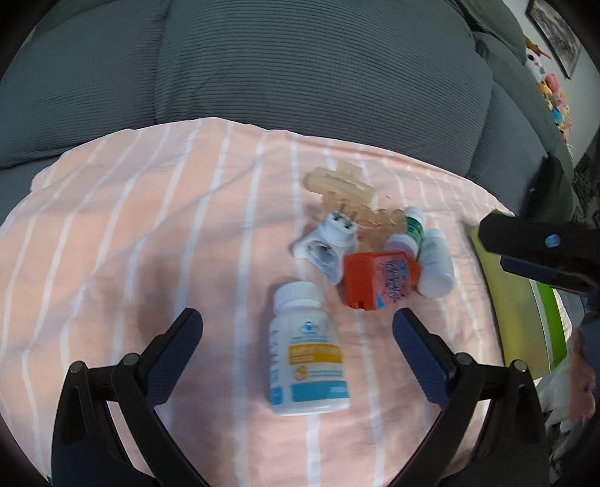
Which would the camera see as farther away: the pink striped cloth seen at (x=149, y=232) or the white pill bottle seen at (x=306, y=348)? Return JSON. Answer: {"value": "pink striped cloth"}
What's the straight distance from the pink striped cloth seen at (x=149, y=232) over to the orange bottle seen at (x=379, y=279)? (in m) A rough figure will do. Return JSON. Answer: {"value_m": 0.21}
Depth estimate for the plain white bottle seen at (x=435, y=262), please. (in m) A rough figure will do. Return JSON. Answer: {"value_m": 0.21}
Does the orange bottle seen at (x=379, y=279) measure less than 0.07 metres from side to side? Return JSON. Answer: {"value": true}
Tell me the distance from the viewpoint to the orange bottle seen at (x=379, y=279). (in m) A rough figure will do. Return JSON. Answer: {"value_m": 0.17}
